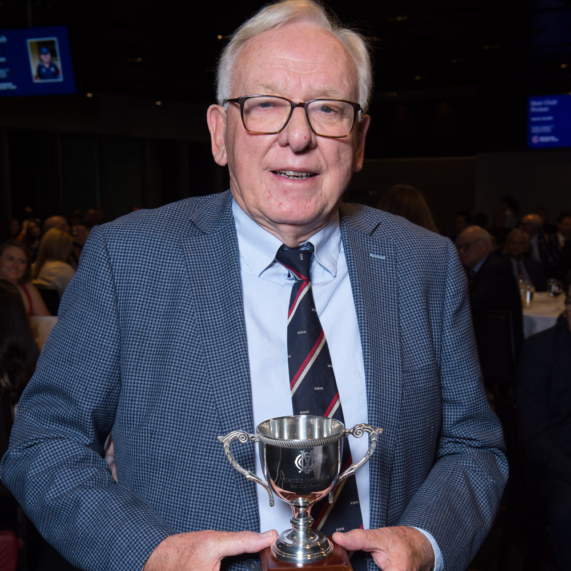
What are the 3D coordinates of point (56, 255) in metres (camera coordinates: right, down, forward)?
(-2.15, -0.28, 5.88)

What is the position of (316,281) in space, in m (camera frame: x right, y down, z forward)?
(0.06, -0.01, 1.29)

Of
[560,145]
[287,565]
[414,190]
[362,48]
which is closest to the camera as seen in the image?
[287,565]

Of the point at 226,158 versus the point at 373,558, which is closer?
the point at 373,558

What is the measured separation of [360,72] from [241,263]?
1.51ft

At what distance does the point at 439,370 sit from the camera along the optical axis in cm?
133

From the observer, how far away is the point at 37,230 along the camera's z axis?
911cm

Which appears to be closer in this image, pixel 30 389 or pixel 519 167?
pixel 30 389

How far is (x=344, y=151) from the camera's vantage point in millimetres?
1207

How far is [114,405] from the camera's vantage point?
1.17 meters

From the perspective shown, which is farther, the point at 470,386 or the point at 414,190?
the point at 414,190

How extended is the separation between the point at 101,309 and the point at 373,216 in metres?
0.66

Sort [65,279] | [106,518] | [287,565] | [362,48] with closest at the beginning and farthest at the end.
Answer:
[287,565], [106,518], [362,48], [65,279]

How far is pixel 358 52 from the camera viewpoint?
1266mm

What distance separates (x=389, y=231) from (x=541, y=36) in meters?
8.44

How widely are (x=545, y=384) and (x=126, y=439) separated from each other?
2.40 meters

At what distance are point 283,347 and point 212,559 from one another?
16.1 inches

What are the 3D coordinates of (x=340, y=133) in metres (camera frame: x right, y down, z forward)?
(0.10, -0.29, 1.19)

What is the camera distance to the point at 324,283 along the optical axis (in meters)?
1.29

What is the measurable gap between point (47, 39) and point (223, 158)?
5.11 m

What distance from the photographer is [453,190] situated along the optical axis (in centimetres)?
1353

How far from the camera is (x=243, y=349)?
1.14 meters

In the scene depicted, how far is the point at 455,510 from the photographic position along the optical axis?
3.89 feet
